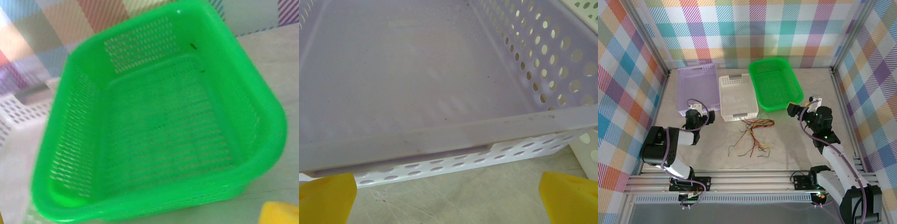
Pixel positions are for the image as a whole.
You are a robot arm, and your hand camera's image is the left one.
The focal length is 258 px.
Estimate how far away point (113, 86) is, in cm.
52.3
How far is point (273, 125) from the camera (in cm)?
21.4
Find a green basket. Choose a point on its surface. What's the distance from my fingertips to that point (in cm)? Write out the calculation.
Where the fingertips would meet: at (129, 216), depth ≈ 9.3 cm
Green basket: at (267, 125), depth ≈ 21.9 cm
Forward = object depth - fingertip depth = 21.9 - 9.3 = 12.6 cm
Right of the fingertips ≈ 12.0 cm
Down from the fingertips ≈ -3.1 cm
Straight-line distance = sqrt(forward^2 + right^2 + down^2) = sqrt(12.6^2 + 12.0^2 + (-3.1)^2) = 17.7 cm
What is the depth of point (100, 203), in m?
0.233
